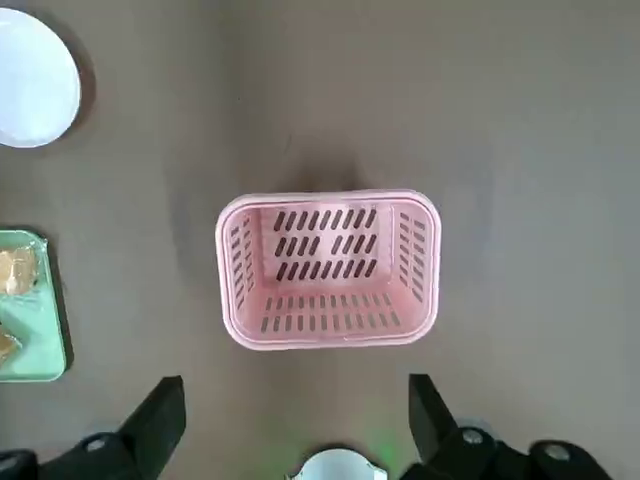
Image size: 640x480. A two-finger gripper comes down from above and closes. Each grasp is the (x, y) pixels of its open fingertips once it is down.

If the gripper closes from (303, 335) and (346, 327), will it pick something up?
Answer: No

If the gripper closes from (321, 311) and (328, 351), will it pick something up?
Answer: Yes

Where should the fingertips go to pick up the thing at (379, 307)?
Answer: [[327, 182], [328, 209]]

